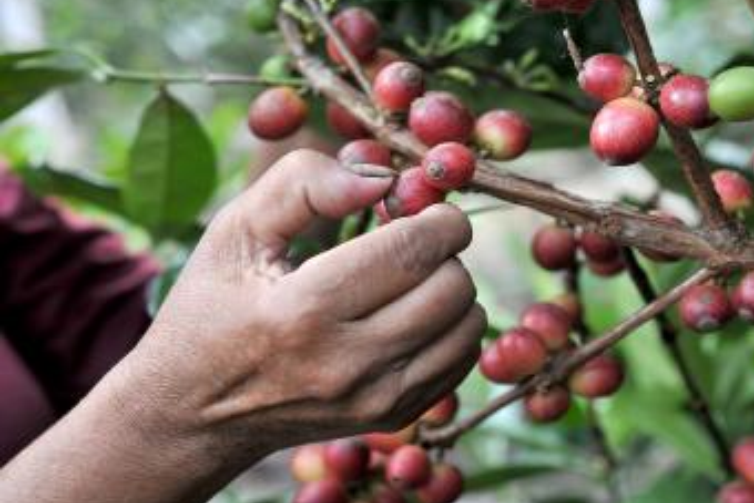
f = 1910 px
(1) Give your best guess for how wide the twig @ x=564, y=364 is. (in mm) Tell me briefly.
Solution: Looks like 4 millimetres.
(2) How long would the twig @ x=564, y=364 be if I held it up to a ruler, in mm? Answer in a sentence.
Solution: I'd say 76 millimetres.
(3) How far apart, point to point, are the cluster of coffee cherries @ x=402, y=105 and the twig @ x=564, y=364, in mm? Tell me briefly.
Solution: Roughly 71 millimetres.
